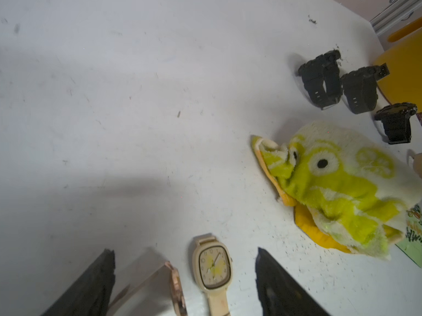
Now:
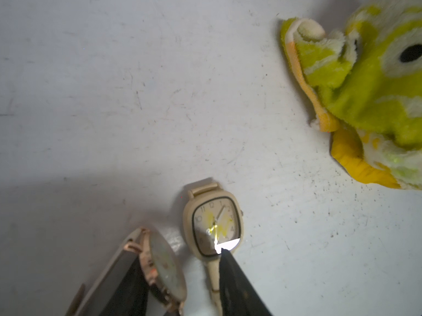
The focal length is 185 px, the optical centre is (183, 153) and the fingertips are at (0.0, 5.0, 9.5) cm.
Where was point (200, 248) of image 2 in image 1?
[204, 282]
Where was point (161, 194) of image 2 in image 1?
[178, 241]
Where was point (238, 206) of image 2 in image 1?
[228, 254]
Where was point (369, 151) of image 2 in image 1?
[315, 221]
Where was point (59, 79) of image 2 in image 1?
[129, 169]
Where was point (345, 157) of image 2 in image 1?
[305, 225]
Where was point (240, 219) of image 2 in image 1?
[230, 265]
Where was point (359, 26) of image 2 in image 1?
[295, 144]
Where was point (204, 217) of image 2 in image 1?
[206, 259]
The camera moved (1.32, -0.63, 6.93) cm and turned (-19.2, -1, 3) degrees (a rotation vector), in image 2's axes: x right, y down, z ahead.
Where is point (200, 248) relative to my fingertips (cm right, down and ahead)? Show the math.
Match in image 1: (204, 282)
Lens distortion: small, but non-square pixels can throw off triangulation
Estimated depth ≈ 9.7 cm
Right of the camera ≈ 0.9 cm
Down from the camera ≈ 4.7 cm
From the fingertips = (right, down, depth) - fingertips = (0.9, 4.7, 9.7) - (0.0, 5.0, 9.5) = (0.9, -0.3, 0.2) cm
Between the fingers? yes
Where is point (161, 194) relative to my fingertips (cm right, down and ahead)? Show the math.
Match in image 1: (178, 241)
Lens distortion: small
Corrected for the turn = (178, 241) rotated by (19.2, 1, -3) degrees = (184, 173)
Shift in x = 184 - 161 = 23 px
Pixels from centre = 184 - 183 = 1 px
Depth = (focal length * move right - pixels from centre * move ahead) / shift = (185 * 1.32 - 1 * 6.93) / 23 = (244.2 - 6.93) / 23 = 237.27 / 23 = 10.3 cm
Right of the camera ≈ -1.2 cm
Down from the camera ≈ 2.1 cm
From the fingertips = (right, down, depth) - fingertips = (-1.2, 2.1, 10.3) - (0.0, 5.0, 9.5) = (-1.2, -2.9, 0.8) cm
Between the fingers? no
